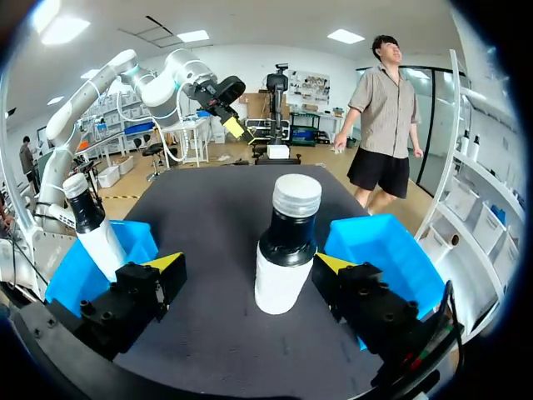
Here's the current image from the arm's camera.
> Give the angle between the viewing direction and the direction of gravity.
57°
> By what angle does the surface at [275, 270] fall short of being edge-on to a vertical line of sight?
1°
